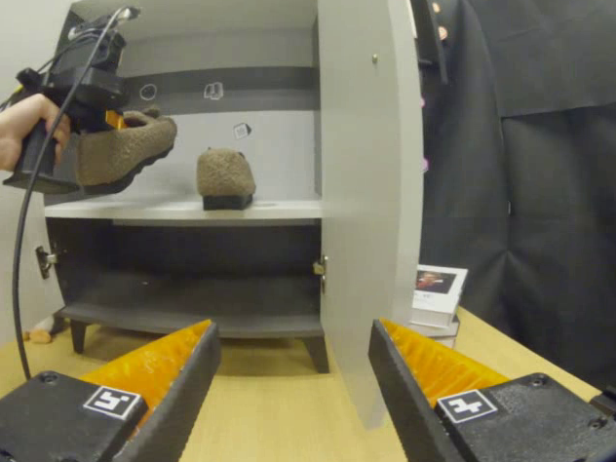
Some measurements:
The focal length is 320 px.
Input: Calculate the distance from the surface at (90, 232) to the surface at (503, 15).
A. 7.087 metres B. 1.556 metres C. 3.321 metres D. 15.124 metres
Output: B
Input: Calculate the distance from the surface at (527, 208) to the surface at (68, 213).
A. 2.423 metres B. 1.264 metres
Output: B
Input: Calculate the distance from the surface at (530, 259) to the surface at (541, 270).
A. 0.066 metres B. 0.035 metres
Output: A
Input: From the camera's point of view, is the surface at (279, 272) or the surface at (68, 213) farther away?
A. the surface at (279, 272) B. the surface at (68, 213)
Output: A
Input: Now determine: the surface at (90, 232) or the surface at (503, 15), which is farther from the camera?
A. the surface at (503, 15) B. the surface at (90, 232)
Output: A
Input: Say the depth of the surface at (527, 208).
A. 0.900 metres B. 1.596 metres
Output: A
